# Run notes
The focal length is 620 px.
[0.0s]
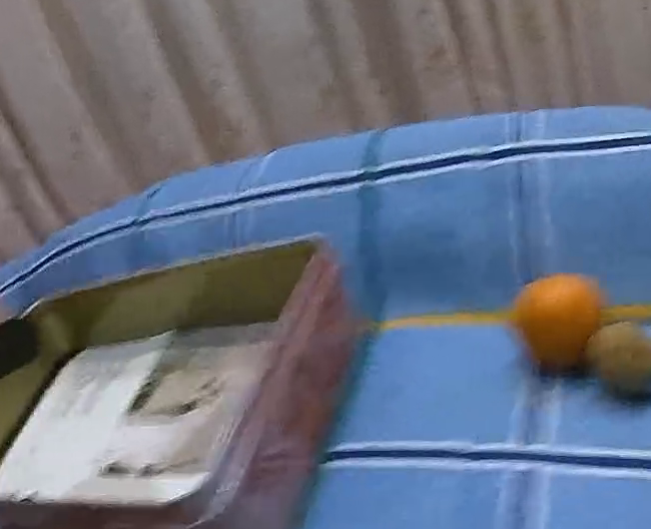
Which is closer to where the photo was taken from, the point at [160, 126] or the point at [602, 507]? The point at [602, 507]
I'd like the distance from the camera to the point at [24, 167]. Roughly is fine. 90 cm
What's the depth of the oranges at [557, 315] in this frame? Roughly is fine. 21 cm
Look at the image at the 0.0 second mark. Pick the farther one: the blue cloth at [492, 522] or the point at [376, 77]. The point at [376, 77]
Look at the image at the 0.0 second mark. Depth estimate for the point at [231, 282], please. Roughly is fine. 30 cm
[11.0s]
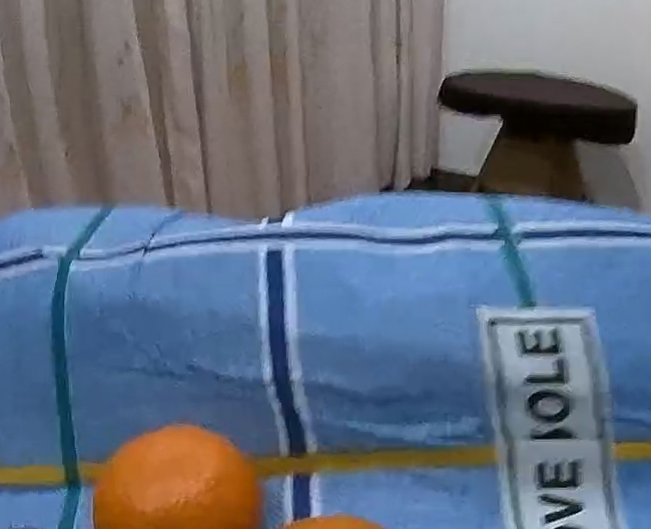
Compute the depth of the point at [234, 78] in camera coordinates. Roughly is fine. 152 cm
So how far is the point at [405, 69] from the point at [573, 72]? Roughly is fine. 61 cm
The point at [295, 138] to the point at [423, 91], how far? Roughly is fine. 70 cm
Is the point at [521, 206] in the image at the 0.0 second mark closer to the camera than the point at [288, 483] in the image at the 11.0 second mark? No
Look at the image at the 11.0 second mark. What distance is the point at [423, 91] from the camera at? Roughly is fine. 224 cm
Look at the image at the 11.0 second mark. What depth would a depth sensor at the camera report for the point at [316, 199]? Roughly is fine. 199 cm
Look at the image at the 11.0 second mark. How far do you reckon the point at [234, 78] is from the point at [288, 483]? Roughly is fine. 146 cm
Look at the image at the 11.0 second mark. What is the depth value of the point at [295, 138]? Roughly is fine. 177 cm
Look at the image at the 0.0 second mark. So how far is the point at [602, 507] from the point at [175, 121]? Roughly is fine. 98 cm
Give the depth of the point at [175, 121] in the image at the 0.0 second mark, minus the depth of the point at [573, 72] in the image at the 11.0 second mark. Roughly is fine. -106 cm
